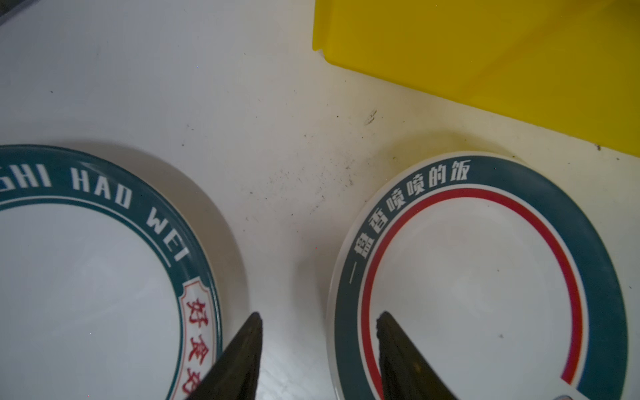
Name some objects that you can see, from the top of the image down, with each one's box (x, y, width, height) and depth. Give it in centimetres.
- yellow plastic box: [313, 0, 327, 156]; 11.3 cm
- white plate: [0, 146, 222, 253]; 11.8 cm
- white plate: [327, 153, 301, 247]; 14.7 cm

